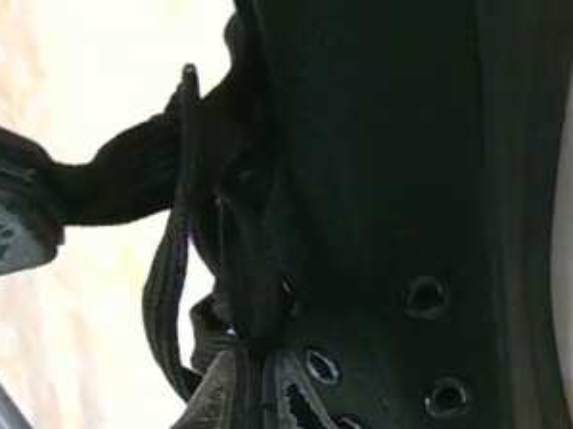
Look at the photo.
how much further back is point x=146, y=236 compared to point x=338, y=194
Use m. Roughly 0.217 metres.
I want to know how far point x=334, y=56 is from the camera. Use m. Roughly 0.135 metres.
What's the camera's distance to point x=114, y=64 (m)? Roughly 0.346 metres.
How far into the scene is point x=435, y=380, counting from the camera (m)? Roughly 0.150 metres.
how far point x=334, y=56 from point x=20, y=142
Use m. Roughly 0.051 metres.
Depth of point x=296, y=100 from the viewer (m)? Roughly 0.137 metres.
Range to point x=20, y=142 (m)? Roughly 0.125 metres.
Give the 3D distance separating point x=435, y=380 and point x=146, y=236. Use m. Roughly 0.227 metres.
